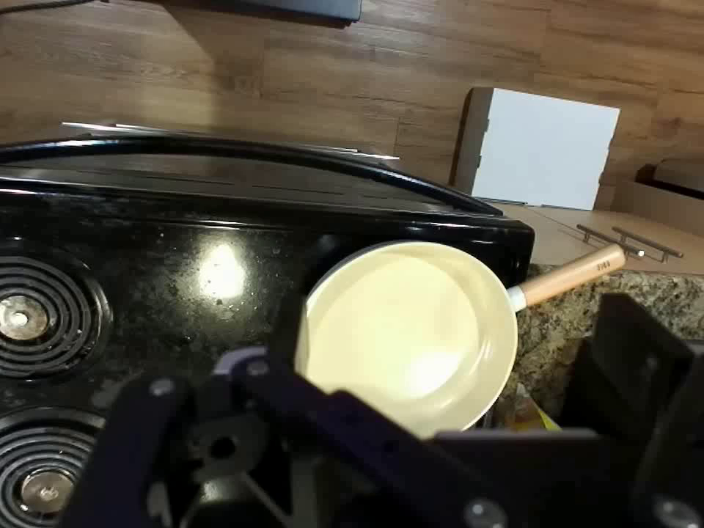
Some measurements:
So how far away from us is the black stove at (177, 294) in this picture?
645 millimeters
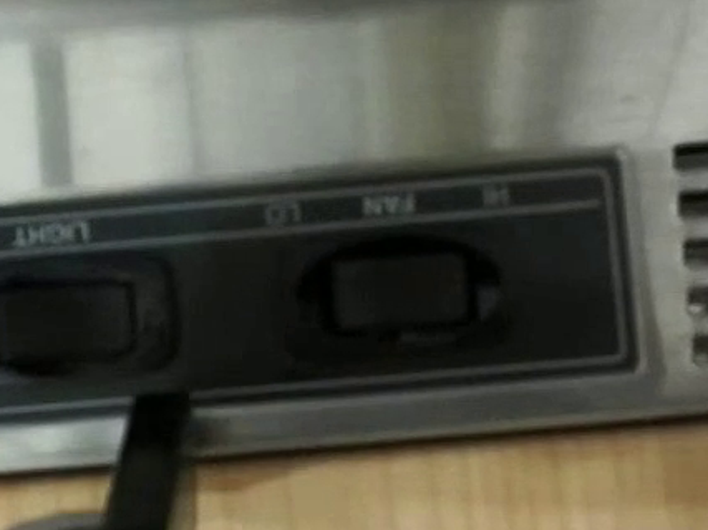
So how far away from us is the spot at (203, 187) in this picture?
166 millimeters
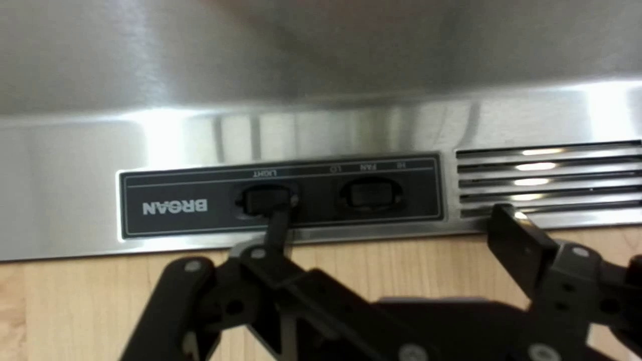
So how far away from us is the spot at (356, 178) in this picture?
164 millimeters
